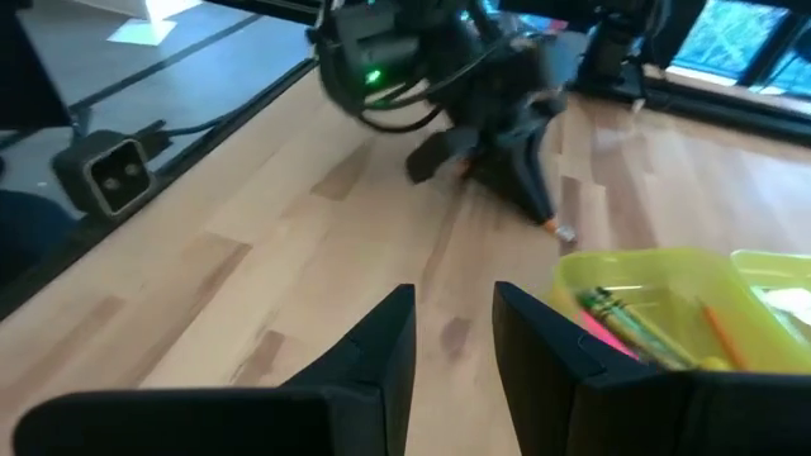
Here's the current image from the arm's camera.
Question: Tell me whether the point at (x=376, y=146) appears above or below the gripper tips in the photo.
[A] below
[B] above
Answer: [B]

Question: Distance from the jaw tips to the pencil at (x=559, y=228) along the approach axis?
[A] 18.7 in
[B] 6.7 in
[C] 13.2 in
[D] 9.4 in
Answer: [D]

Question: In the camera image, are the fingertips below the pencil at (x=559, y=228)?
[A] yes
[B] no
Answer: [A]

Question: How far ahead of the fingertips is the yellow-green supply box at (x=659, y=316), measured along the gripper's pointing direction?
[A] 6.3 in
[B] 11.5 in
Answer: [A]

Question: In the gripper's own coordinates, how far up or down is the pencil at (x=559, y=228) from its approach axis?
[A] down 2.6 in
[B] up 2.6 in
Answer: [A]

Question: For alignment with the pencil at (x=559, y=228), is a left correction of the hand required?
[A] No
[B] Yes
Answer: [A]

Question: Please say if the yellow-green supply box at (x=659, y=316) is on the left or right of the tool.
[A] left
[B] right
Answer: [B]

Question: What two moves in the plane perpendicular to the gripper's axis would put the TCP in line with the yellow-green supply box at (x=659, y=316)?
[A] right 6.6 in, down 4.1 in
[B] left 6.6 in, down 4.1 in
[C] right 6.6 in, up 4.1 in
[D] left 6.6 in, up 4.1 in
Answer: [A]

